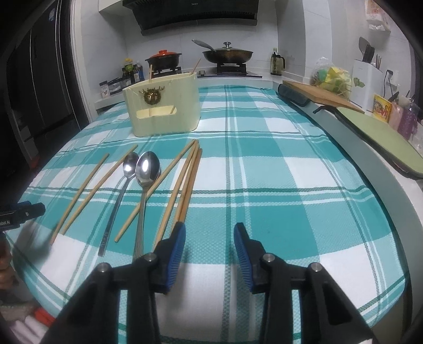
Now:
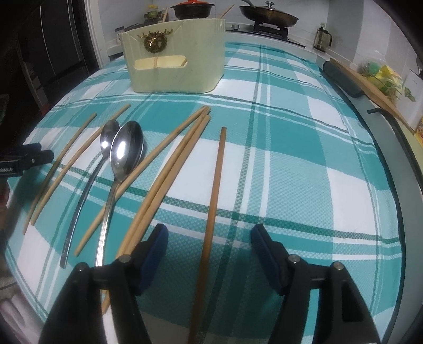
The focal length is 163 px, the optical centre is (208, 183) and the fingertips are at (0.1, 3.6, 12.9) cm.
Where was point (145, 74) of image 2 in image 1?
[145, 122]
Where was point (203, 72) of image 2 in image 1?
[188, 116]
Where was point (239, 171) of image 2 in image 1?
[224, 171]
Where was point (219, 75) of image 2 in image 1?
[198, 116]
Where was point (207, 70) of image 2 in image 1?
[190, 114]
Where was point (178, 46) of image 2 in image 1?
[168, 98]
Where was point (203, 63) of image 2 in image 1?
[187, 109]
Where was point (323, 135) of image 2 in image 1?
[279, 140]
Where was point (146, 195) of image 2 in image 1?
[170, 192]
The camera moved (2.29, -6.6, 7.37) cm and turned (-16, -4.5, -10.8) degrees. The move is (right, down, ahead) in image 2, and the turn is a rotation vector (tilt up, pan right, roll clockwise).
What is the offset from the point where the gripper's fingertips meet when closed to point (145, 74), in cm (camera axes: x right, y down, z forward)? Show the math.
Match in image 1: (145, 122)
Lens distortion: too large to triangulate
Depth by eye: about 21.0 cm
Right of the camera: about -10.6 cm
Down from the camera: about -17.9 cm
From the fingertips = (right, down, depth) - fingertips = (-10.6, -17.9, 21.0) - (0.1, 3.6, 12.9) = (-10.7, -21.5, 8.1) cm
Is that point where the fingertips would close? no
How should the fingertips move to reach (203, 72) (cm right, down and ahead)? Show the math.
Match in image 1: (188, 116)
Lens distortion: too large to triangulate
Depth by eye: about 19.8 cm
Right of the camera: about -0.8 cm
Down from the camera: about -16.2 cm
From the fingertips = (right, down, depth) - fingertips = (-0.8, -16.2, 19.8) - (0.1, 3.6, 12.9) = (-0.9, -19.8, 6.9) cm
Is that point where the fingertips would close? no
